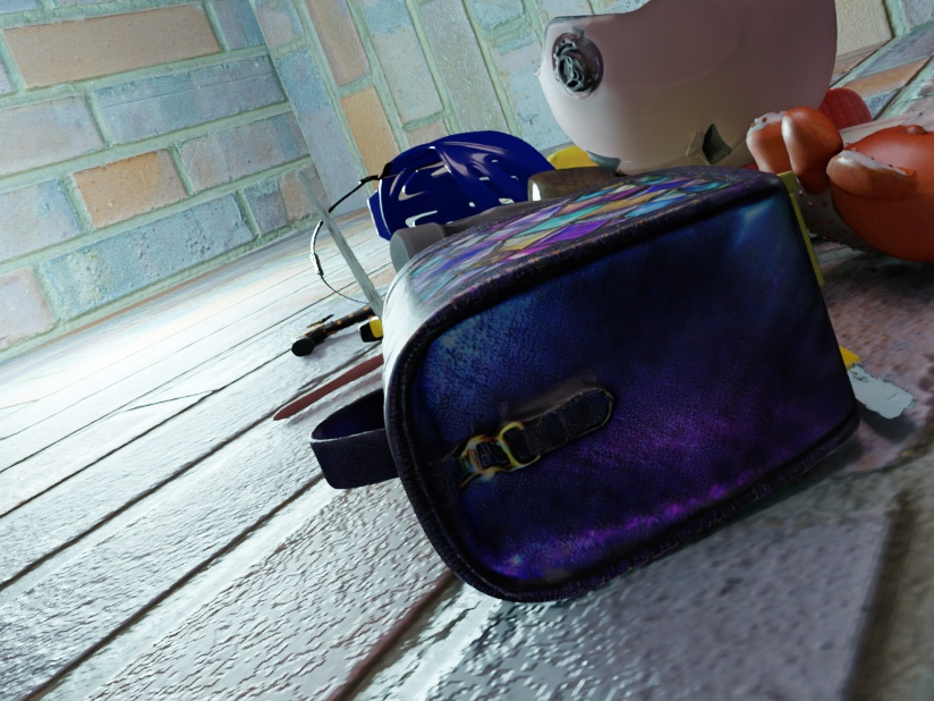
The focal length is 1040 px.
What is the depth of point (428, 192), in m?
0.947
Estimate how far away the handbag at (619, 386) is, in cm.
47.4
